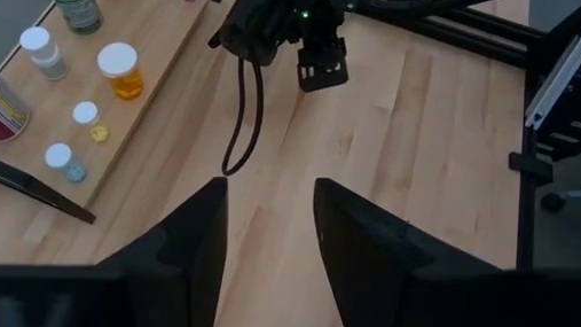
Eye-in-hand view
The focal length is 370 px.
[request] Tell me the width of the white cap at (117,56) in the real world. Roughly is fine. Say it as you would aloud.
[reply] Two inches
